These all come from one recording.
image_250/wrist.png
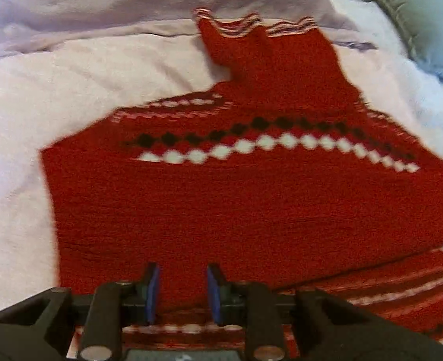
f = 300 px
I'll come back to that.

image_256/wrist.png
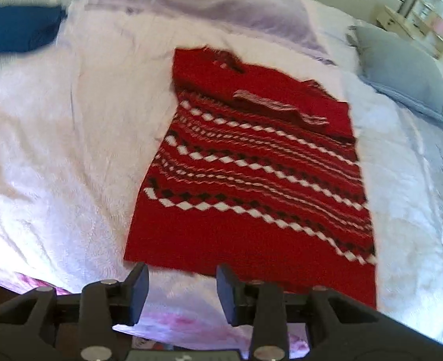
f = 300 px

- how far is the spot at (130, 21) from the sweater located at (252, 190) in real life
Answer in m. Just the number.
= 0.560
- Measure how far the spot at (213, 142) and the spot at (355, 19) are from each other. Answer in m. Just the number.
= 1.274
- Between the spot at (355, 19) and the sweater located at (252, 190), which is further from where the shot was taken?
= spot at (355, 19)
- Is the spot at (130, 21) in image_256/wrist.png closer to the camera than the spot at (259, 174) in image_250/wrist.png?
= no
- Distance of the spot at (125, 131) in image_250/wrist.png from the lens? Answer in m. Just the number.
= 0.252
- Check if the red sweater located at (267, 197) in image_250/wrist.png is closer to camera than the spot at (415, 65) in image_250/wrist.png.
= yes
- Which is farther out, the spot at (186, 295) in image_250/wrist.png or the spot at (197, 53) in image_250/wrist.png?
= spot at (197, 53) in image_250/wrist.png
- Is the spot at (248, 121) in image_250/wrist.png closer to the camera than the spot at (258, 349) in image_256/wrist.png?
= no
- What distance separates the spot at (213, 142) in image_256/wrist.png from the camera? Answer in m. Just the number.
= 0.486
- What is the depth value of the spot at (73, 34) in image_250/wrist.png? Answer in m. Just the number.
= 0.316
